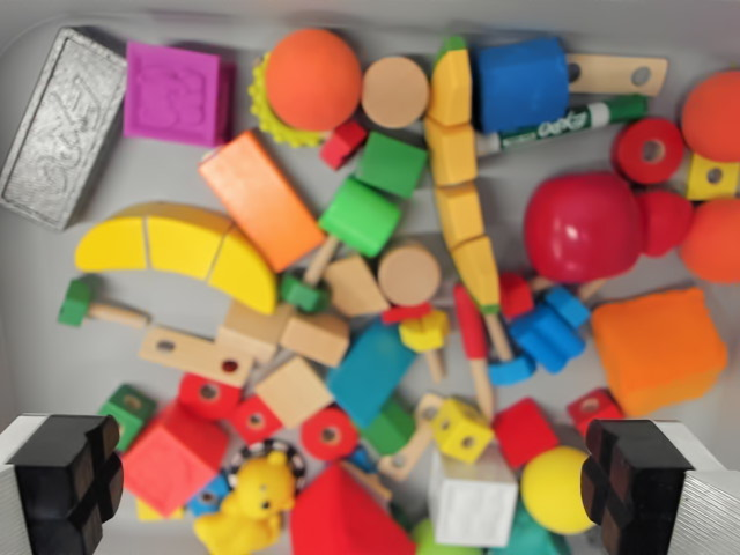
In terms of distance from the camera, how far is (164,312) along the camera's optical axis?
45.0 centimetres

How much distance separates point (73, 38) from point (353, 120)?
0.183 m

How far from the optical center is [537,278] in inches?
17.20

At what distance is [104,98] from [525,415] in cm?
37.9

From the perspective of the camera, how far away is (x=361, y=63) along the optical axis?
398 mm

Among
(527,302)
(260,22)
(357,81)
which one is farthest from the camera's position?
(527,302)

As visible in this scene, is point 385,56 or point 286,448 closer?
point 385,56

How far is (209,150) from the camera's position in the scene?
42.1cm

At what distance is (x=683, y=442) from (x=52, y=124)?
406 millimetres

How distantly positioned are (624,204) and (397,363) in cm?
19.2

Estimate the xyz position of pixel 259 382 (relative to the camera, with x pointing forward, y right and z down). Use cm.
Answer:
(45.3, -9.2, 7.9)

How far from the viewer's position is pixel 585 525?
17.10 inches

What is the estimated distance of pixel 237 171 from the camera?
1.326 ft

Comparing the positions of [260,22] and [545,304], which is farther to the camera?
[545,304]

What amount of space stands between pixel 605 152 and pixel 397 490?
0.316 metres

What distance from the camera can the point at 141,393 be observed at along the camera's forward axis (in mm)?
466

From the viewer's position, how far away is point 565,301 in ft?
1.390

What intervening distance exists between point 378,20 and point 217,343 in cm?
25.7

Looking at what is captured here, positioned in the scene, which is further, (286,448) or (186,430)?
(286,448)

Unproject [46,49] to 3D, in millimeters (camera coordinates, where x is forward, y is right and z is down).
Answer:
(379, -214, -149)

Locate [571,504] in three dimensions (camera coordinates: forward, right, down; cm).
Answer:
(43.0, 14.0, 16.4)

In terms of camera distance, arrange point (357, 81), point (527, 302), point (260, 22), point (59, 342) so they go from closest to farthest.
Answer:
point (357, 81) < point (260, 22) < point (527, 302) < point (59, 342)

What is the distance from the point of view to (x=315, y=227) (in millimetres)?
417
